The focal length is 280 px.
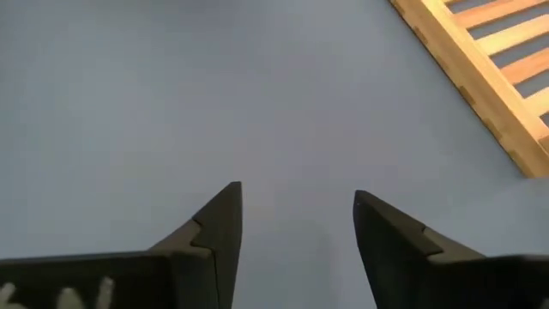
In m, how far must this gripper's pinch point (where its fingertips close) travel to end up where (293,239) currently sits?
0.04

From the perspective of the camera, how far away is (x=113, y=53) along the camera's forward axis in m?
0.16

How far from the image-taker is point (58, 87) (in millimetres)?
148

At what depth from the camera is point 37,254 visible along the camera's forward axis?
119mm

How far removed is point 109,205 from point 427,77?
204mm

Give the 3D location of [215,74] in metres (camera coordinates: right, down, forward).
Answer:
(-0.036, -0.049, 0.168)

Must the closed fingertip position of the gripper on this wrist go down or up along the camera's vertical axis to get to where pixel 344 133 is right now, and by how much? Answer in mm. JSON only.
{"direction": "up", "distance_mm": 32}

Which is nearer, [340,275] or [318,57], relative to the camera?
[340,275]

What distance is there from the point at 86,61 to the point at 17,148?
0.06 meters

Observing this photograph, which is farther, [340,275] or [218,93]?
[218,93]

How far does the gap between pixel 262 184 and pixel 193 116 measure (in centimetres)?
5.4

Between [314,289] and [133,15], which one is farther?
[133,15]

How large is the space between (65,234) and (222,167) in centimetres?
7.5

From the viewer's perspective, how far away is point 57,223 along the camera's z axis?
0.12 m

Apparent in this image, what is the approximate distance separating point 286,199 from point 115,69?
12.1 cm

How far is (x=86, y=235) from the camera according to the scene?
12.3 cm

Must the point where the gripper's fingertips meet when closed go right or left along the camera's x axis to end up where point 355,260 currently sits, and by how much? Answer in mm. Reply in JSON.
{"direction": "right", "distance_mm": 29}

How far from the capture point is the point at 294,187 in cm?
14.6

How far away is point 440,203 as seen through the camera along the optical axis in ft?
0.50

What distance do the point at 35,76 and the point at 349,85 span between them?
178mm

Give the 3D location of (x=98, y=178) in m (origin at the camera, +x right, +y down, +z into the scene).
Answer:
(-0.086, 0.011, 0.134)

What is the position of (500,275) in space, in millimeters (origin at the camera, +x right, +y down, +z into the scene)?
(40, 21, 49)

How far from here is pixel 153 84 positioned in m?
0.16

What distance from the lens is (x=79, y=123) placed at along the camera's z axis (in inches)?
5.62

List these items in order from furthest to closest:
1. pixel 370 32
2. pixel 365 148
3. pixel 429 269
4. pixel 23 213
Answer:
pixel 370 32 → pixel 365 148 → pixel 23 213 → pixel 429 269

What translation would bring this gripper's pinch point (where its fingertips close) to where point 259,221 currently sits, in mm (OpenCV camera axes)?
(-19, 14, 28)

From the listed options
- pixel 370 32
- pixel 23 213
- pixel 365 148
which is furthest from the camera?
pixel 370 32
